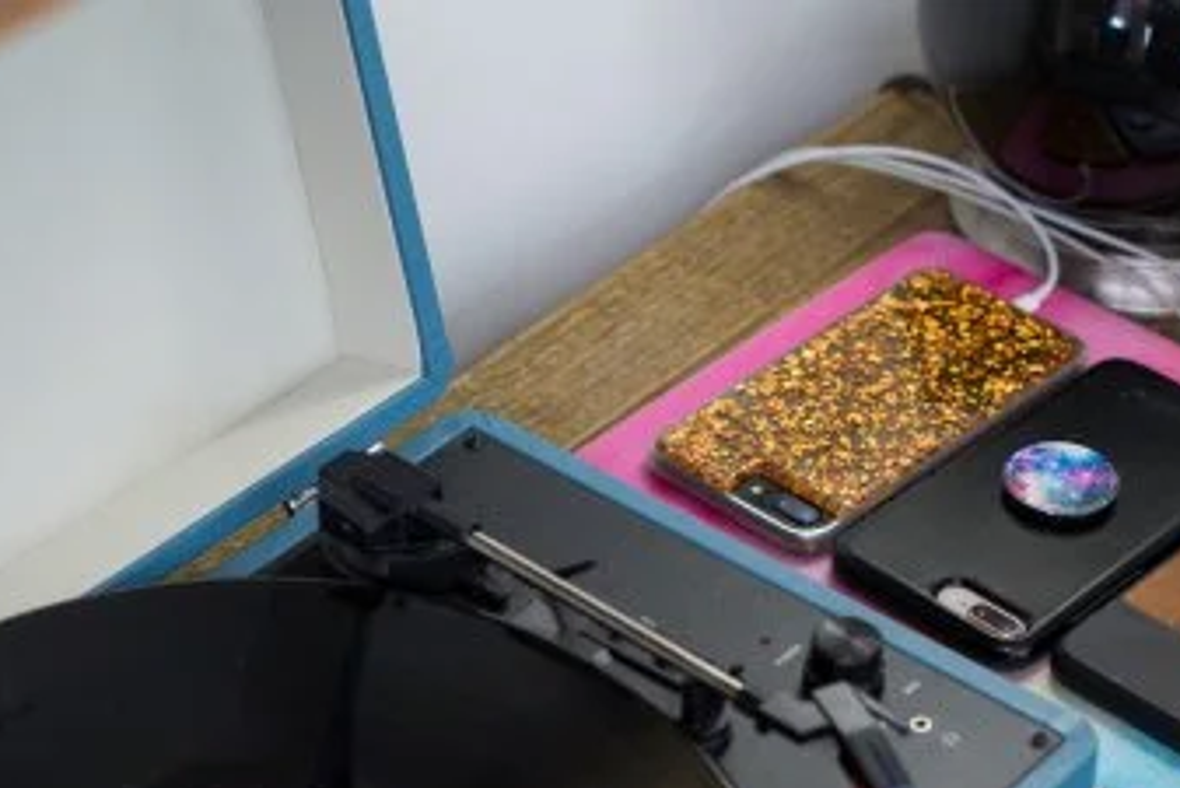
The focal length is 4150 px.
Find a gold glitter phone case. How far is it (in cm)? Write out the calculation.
Location: (863, 408)
Edge pixels: (691, 488), (1041, 320)
Apparent size = sqrt((1041 - 691)^2 + (488 - 320)^2) = 388 px
True size: about 13.4 cm
Depth = focal length * true size / apparent size = 4150 * 13.4 / 388 = 143.3 cm
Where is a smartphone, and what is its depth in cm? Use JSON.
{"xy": [1069, 544], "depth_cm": 136.3}
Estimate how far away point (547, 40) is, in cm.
154.4
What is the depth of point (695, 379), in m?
1.46
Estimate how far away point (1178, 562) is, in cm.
136.0
